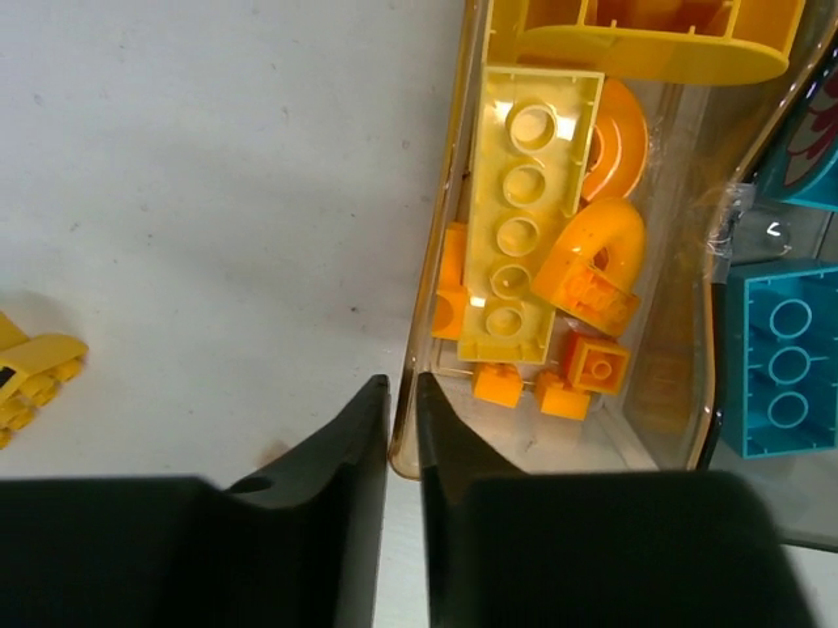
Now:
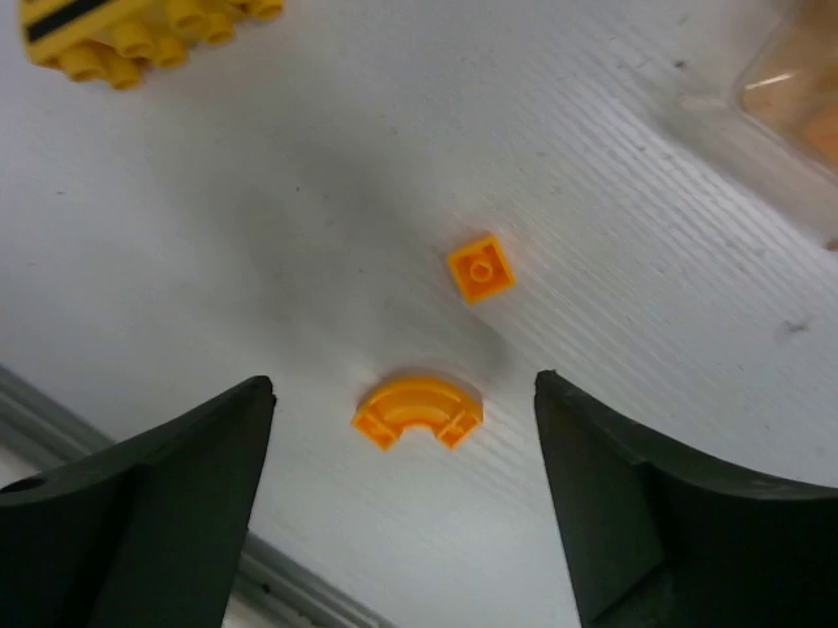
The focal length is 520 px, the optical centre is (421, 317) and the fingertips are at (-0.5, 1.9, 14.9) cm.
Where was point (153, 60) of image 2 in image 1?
[13, 428]
